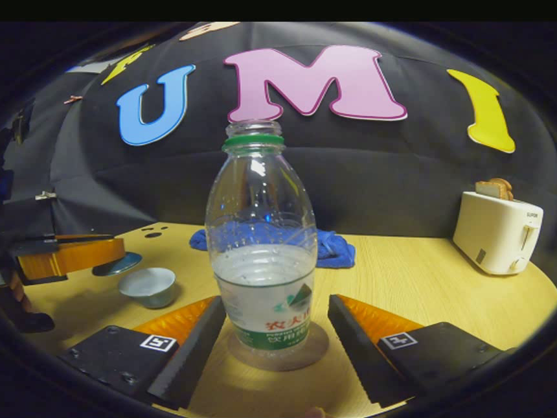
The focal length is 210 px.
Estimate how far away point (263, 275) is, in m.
0.122
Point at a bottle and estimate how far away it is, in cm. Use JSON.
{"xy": [261, 229], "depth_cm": 11.8}
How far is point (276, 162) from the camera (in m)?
0.119
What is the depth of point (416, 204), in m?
0.433
